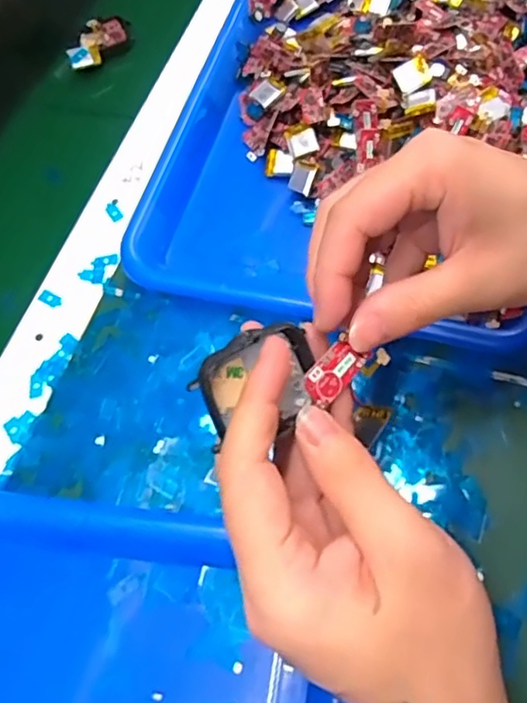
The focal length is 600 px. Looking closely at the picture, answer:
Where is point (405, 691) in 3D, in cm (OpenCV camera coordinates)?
(4.4, 9.8, 19.8)

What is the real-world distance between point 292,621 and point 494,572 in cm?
14.3

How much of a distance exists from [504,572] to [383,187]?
0.196 meters

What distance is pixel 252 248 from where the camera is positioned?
37.3 centimetres

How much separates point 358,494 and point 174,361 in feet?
0.574

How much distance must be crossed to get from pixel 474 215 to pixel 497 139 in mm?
150

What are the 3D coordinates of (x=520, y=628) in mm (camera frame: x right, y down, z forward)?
(116, 121, 284)

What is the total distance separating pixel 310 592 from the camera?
0.195 meters

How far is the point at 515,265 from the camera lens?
21.0 centimetres

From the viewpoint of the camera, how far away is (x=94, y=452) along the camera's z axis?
35.2 centimetres

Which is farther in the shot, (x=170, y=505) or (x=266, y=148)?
(x=266, y=148)

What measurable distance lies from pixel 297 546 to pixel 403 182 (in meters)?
0.125

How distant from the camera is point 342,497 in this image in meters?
0.215

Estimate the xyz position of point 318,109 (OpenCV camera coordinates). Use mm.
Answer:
(34, -153, 356)

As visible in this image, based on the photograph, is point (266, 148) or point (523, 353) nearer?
point (523, 353)

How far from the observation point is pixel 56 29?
3.715 feet

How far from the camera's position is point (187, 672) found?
12.09 inches

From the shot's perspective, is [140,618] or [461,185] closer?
[461,185]

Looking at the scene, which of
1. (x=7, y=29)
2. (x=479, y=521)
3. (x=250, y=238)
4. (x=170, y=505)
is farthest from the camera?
(x=7, y=29)

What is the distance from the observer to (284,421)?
0.231m

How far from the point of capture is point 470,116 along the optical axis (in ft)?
1.043

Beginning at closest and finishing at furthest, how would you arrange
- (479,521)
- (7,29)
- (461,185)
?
(461,185) → (479,521) → (7,29)

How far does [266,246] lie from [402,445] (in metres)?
0.145
